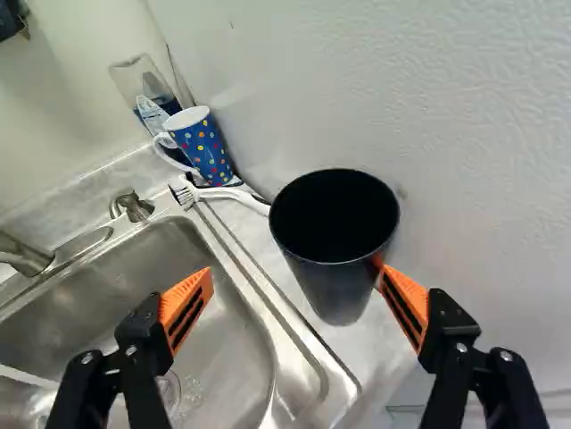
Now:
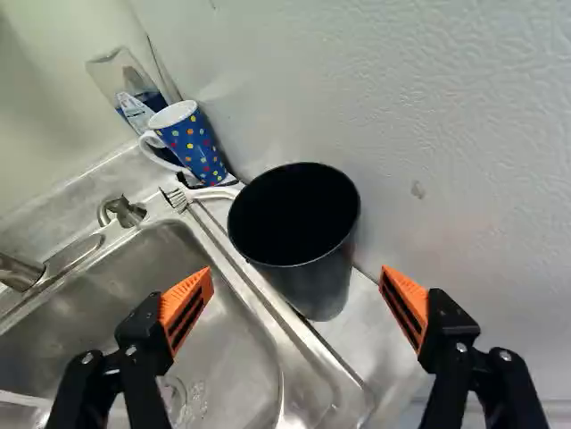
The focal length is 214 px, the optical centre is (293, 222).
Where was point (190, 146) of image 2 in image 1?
[200, 148]
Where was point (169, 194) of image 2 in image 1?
[177, 192]
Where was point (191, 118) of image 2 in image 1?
[203, 122]
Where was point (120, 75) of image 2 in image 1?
[140, 80]
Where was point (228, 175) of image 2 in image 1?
[234, 177]
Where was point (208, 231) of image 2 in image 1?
[213, 228]
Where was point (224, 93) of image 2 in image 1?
[235, 101]
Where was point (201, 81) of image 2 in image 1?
[215, 89]
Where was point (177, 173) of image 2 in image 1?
[186, 173]
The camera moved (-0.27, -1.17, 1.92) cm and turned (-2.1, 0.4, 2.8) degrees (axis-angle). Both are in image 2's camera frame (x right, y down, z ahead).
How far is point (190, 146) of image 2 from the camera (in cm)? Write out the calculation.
In image 1: (200, 148)
Lens distortion: small
With the camera's turn undone = (200, 148) rotated by (2.1, -0.4, -2.8) degrees = (193, 144)
Parallax in x = 193 − 190 = 3 px, too small to triangulate
Depth by eye ≈ 37.8 cm
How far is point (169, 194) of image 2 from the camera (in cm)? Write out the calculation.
In image 1: (177, 192)
Lens distortion: small
With the camera's turn undone = (177, 192) rotated by (2.1, -0.4, -2.8) degrees = (173, 190)
Parallax in x = 173 − 169 = 4 px, too small to triangulate
Depth by eye ≈ 39.4 cm
